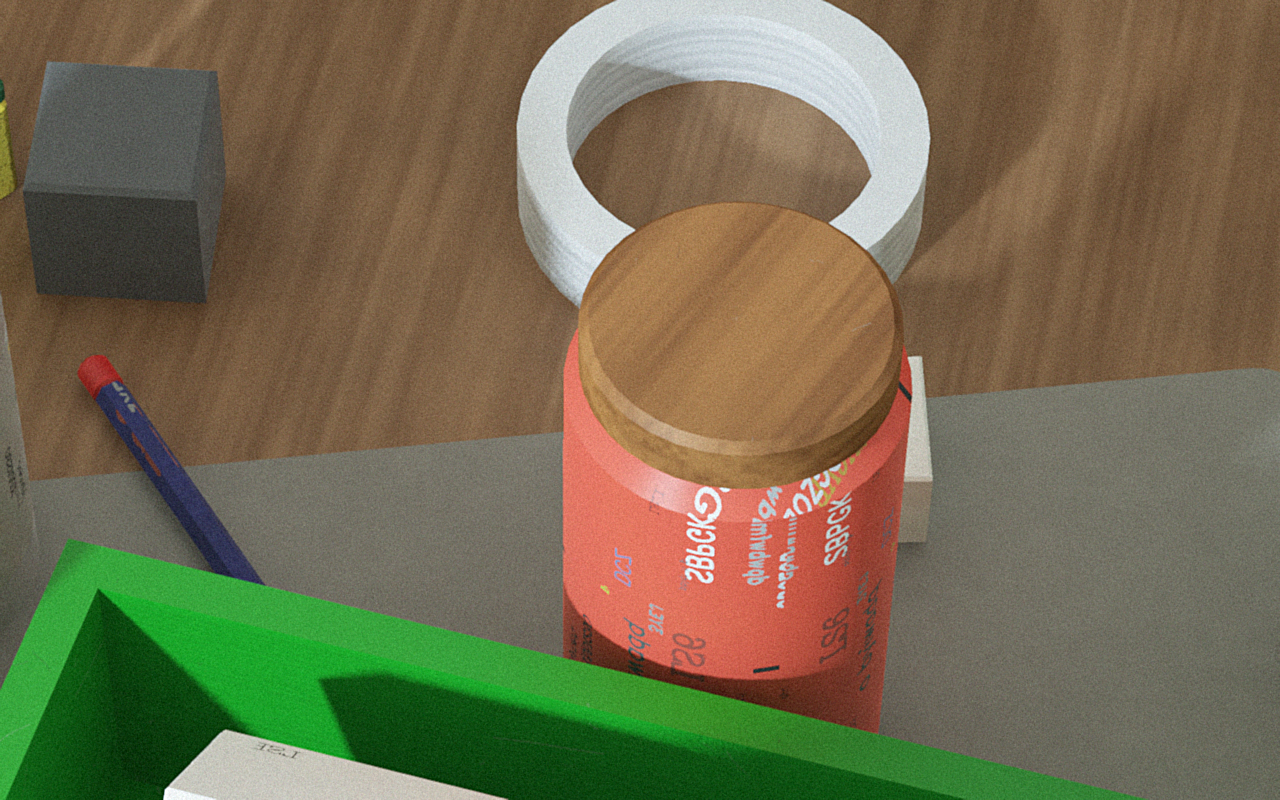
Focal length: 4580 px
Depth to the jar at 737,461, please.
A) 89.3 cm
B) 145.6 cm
A)
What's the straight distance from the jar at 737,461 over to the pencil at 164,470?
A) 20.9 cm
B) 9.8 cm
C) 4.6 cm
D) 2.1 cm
A)
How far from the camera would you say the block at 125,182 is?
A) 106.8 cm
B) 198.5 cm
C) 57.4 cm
A)
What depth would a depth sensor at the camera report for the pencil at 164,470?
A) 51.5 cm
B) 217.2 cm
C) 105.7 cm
C)
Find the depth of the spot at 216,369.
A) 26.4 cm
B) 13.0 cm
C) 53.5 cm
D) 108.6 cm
D)
